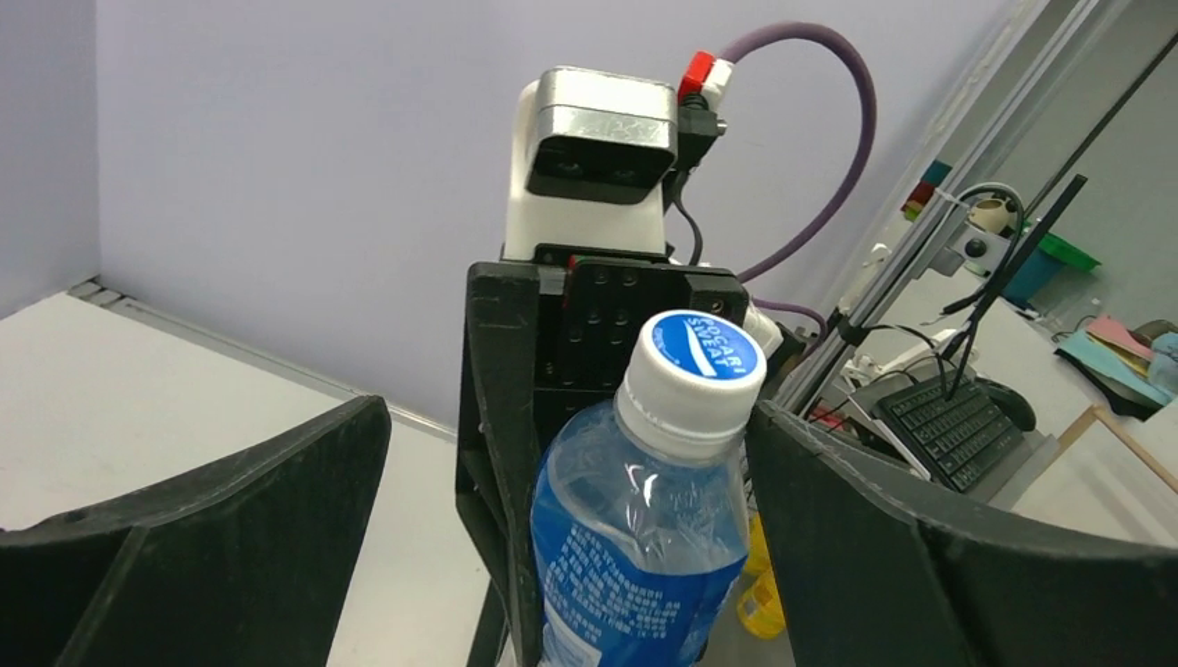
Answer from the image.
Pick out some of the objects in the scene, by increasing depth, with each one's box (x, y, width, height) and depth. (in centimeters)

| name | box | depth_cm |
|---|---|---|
| black keyboard | [872, 378, 150, 114] | 70.5 |
| yellow bottle | [738, 570, 48, 69] | 82.6 |
| black computer mouse | [975, 378, 61, 54] | 86.6 |

